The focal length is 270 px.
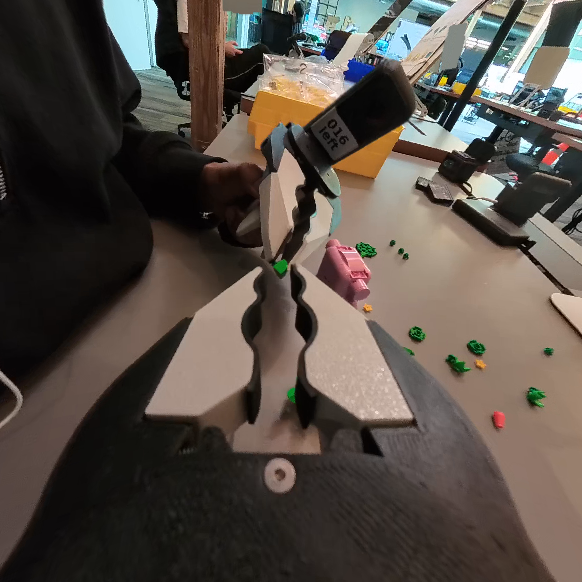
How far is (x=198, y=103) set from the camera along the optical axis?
1678 mm

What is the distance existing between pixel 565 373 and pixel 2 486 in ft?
1.50

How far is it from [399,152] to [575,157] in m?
1.83

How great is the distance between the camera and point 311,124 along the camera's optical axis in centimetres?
24.6

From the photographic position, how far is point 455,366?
0.830 feet

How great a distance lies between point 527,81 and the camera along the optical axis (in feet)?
7.07

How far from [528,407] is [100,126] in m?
0.43

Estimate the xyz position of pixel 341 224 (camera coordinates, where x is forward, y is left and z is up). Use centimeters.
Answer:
(40.7, -7.3, 10.0)

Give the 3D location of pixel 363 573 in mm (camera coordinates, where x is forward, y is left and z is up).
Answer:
(40, -10, -41)

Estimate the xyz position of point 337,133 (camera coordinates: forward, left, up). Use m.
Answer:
(0.240, -0.040, 0.140)

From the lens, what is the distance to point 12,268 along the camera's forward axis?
0.484 feet

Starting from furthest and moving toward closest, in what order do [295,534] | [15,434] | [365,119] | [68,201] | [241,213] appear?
1. [241,213]
2. [365,119]
3. [68,201]
4. [15,434]
5. [295,534]

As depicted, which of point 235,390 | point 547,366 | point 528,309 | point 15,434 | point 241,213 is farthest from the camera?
point 528,309

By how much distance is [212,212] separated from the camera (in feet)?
0.98

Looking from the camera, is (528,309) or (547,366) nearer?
(547,366)

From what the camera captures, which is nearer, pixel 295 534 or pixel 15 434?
pixel 295 534

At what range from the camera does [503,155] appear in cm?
299.0

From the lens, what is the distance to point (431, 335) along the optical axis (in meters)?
0.28

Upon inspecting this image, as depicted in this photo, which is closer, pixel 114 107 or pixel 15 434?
pixel 15 434

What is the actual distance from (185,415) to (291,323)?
190 mm

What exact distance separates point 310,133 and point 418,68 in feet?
3.67

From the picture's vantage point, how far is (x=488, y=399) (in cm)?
24.2
